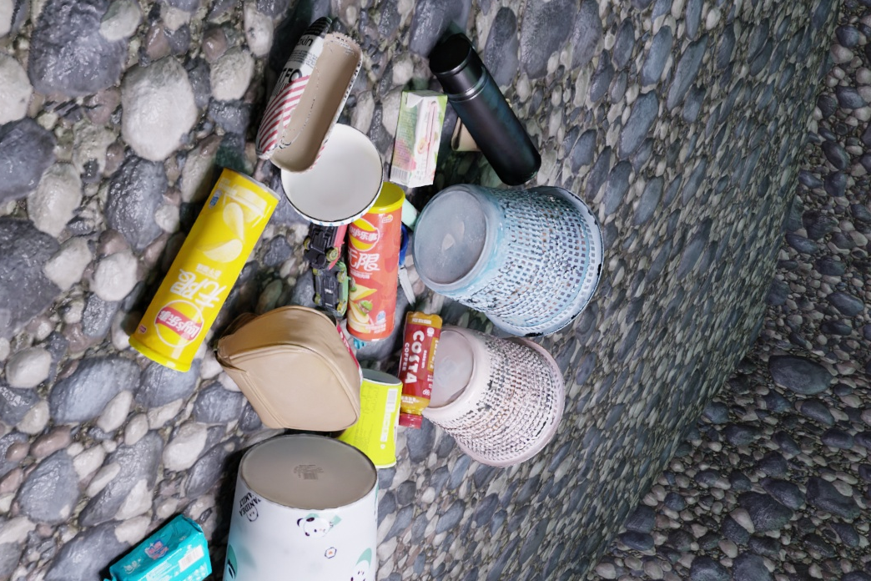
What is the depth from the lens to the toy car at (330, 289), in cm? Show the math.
Edge pixels: (338, 260), (341, 317)
Actual size parallel to the image plane ≈ 7.5 cm
Size in the image = √((341 - 338)² + (317 - 260)²) = 57 px
Focal length ≈ 770 px
Distance = focal length × actual size / size in the image = 770 × 7.5 / 57 = 101.3 cm
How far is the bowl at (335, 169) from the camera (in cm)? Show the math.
Edge pixels: (296, 211), (375, 147)
Actual size parallel to the image plane ≈ 11.8 cm
Size in the image = √((375 - 296)² + (211 - 147)²) = 102 px
Distance = focal length × actual size / size in the image = 770 × 11.8 / 102 = 89.1 cm
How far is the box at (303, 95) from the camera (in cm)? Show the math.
Edge pixels: (338, 32), (279, 168)
Actual size parallel to the image plane ≈ 16.1 cm
Size in the image = √((338 - 279)² + (168 - 32)²) = 148 px
Distance = focal length × actual size / size in the image = 770 × 16.1 / 148 = 83.8 cm
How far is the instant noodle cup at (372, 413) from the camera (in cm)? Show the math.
Edge pixels: (395, 376), (367, 456)
Actual size parallel to the image plane ≈ 12.5 cm
Size in the image = √((395 - 367)² + (456 - 376)²) = 85 px
Distance = focal length × actual size / size in the image = 770 × 12.5 / 85 = 113.2 cm
